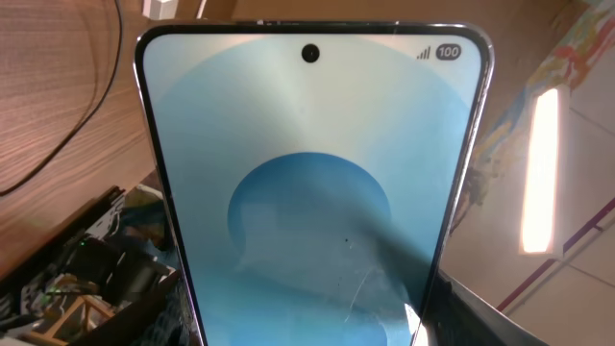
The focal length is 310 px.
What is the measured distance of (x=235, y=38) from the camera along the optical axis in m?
0.062

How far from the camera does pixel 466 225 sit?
251.2cm

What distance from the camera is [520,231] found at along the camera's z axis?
237.3cm

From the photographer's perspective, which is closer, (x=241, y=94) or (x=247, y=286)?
(x=241, y=94)

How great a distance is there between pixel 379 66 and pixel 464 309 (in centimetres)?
5.7

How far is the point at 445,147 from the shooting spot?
0.070 meters

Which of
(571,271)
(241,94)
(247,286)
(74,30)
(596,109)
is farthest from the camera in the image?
(571,271)

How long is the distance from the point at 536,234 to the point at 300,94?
9.177 feet

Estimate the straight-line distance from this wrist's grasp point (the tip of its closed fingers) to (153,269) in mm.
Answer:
481

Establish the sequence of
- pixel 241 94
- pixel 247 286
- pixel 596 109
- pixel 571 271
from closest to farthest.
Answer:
pixel 241 94 < pixel 247 286 < pixel 596 109 < pixel 571 271

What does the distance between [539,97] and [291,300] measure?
2693mm

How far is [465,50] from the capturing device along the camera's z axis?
2.42 inches

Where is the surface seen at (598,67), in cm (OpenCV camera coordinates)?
(194.2, -71.1, 206.7)

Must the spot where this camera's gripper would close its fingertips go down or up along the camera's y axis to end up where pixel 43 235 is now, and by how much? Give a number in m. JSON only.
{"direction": "down", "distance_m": 0.055}

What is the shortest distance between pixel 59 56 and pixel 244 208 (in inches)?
14.32

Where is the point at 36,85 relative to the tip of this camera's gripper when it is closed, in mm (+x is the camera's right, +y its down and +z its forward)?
(-271, -123, 213)

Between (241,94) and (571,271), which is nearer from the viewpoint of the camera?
(241,94)

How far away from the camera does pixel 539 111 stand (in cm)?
212.3

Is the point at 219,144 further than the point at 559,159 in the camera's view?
No

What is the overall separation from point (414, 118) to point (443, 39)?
1.6cm

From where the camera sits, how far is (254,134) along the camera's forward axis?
70 mm

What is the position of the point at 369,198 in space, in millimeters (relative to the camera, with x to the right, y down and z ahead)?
(15, 6, 77)

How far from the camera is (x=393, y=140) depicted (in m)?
0.070

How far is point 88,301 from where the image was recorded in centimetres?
47.6

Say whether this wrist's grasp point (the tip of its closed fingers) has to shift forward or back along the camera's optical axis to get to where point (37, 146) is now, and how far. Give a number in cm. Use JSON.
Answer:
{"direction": "forward", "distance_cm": 25.5}

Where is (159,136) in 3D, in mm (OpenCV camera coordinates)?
(-34, -8, 71)

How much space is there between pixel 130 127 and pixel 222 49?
22.49 inches
